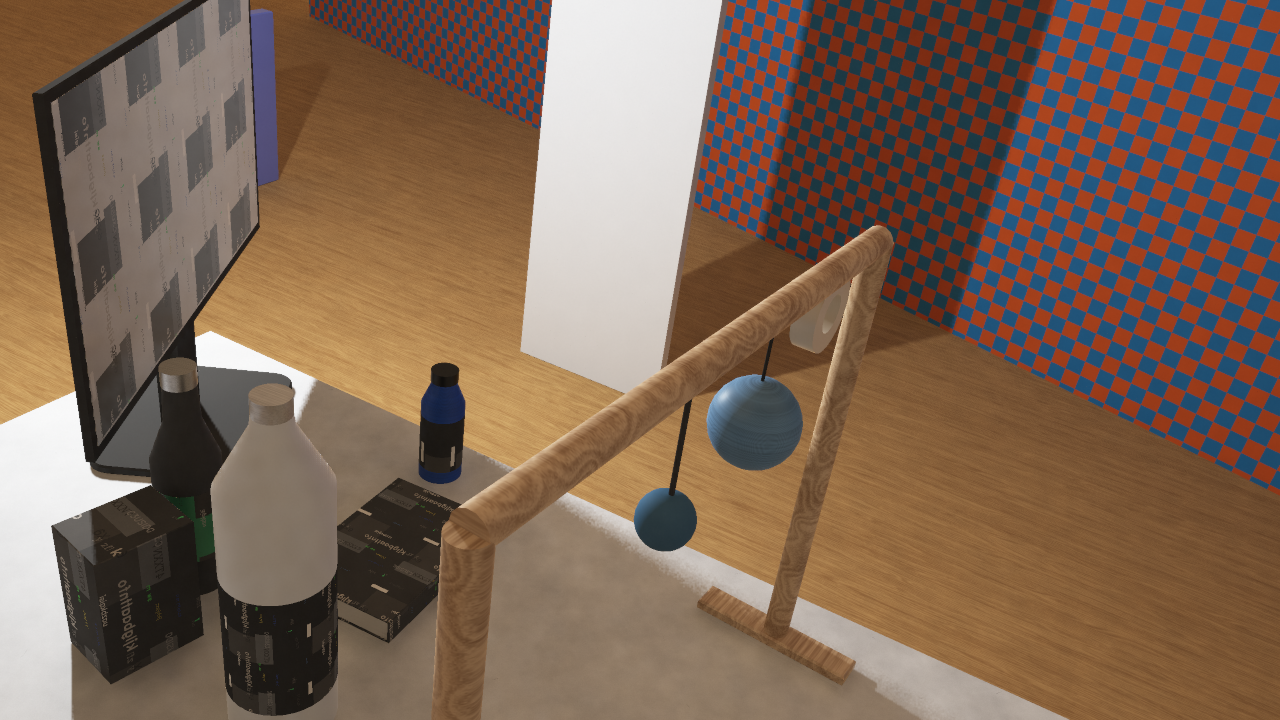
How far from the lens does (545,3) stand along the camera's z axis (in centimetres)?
433.1

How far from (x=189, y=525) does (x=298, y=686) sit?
16.9 centimetres

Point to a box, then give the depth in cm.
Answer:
[129, 581], 86.6 cm

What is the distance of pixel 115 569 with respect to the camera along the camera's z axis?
33.48 inches

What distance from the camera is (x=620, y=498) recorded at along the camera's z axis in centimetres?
238.7

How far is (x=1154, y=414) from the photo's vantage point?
116.57 inches

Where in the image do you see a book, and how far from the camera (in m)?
[390,558], 1.040 m

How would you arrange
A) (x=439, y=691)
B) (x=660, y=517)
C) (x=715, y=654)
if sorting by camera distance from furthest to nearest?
1. (x=715, y=654)
2. (x=660, y=517)
3. (x=439, y=691)

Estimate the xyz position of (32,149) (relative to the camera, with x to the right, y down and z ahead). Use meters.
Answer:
(-2.071, -0.718, 3.647)

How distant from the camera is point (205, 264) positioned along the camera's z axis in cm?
118.7

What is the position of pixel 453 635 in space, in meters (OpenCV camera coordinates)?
(-0.085, 0.125, 0.485)

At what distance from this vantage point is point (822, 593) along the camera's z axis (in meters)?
2.199

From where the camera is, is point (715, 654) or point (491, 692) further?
point (715, 654)

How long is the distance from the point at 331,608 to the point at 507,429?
173.4cm

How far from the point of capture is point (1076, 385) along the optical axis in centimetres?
310.4

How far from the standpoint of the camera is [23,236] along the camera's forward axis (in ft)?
10.133

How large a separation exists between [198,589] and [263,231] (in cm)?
260.0

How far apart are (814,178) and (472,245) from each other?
1.159 m

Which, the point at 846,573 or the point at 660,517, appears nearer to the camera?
the point at 660,517
